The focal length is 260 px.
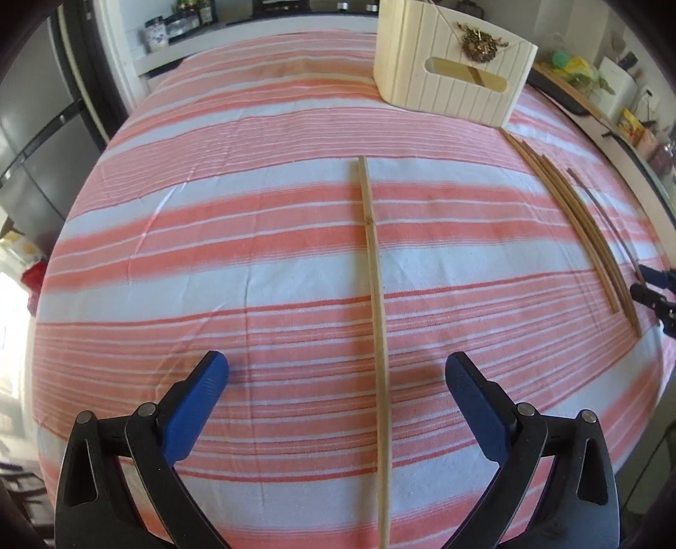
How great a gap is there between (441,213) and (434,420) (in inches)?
4.82

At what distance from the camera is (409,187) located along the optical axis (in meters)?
0.16

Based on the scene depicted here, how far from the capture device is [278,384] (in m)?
0.11

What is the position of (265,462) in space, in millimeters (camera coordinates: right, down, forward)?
(-30, 79, 90)

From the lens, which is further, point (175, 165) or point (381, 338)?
point (175, 165)

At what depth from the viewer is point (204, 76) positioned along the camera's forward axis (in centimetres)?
28.0

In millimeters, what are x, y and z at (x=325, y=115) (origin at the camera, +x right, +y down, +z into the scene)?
(-9, -149, 204)

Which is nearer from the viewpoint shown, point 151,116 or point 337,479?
point 337,479

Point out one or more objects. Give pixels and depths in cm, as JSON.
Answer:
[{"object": "striped cloth", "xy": [211, 261], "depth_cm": 13.4}, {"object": "lone chopstick", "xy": [377, 303], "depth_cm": 12.6}]

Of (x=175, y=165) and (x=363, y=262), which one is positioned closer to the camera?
(x=363, y=262)

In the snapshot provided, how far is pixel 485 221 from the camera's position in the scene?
15.5 centimetres

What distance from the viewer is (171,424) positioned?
0.191 ft

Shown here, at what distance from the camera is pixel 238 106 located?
0.22 m

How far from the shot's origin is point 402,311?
0.409 ft

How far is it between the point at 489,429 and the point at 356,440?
0.06 m

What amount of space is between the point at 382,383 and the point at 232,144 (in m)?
0.20

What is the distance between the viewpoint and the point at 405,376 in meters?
0.11

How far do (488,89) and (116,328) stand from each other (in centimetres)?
37.3
